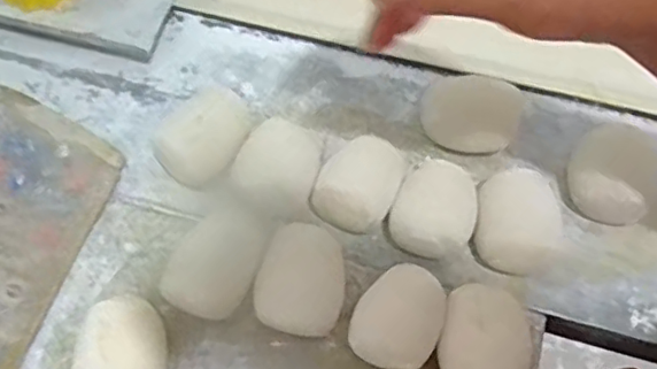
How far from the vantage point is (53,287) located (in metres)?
0.41

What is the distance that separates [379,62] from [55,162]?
0.772 ft

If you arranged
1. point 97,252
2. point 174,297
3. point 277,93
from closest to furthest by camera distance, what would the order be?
point 174,297
point 97,252
point 277,93

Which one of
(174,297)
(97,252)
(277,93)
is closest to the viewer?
(174,297)

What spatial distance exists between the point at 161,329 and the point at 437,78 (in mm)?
258

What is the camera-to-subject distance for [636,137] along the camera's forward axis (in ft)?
1.53

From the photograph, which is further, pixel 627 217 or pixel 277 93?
pixel 277 93

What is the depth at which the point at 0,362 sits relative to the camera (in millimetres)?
394

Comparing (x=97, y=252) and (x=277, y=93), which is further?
(x=277, y=93)

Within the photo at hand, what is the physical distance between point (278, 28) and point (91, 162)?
0.17 m

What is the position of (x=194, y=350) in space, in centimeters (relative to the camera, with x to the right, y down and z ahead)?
(-8.3, 10.2, 40.9)

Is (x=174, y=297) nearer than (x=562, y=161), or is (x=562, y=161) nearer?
(x=174, y=297)

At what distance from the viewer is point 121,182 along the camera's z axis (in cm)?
45.2

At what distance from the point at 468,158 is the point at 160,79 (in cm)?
23.0

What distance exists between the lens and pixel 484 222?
1.390ft

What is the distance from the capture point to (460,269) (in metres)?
0.43

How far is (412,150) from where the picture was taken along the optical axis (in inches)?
18.30

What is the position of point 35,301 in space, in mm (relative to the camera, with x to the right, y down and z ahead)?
(-180, 72, 407)

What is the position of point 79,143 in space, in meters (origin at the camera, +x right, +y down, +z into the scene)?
(-0.161, -0.027, 0.429)

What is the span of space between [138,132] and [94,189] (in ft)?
0.18

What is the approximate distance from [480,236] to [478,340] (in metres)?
0.08

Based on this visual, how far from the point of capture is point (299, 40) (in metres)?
0.50

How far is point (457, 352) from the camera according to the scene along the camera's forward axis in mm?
379
